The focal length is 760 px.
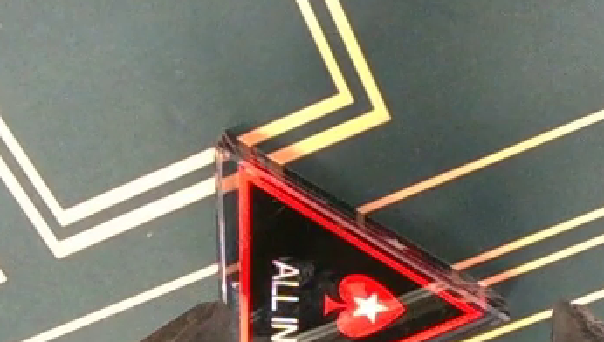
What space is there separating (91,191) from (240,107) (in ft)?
0.121

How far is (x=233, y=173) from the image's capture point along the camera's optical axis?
156 mm

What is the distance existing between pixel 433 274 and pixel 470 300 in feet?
0.034

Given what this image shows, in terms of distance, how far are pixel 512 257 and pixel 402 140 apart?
3.6cm

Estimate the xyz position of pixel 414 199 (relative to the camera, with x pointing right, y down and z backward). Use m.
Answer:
(0.024, 0.006, -0.157)

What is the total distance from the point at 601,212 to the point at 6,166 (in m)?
0.124

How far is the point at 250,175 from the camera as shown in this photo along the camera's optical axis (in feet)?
0.507

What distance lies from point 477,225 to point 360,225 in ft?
0.082

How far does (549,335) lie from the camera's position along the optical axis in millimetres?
166

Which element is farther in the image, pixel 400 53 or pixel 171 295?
pixel 171 295

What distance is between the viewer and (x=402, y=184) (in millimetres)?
156

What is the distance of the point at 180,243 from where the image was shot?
0.166 meters

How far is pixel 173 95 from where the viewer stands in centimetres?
15.4

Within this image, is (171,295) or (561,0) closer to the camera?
(561,0)

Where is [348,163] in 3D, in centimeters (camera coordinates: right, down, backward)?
(1.0, -0.1, -15.6)

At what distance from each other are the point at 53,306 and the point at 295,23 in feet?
0.276

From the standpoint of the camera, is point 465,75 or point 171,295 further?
point 171,295

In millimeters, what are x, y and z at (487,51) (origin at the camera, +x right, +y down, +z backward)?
(36, -23, -145)

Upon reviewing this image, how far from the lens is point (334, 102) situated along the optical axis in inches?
5.97

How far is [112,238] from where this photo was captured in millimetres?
167

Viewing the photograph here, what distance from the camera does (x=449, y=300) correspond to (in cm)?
16.0
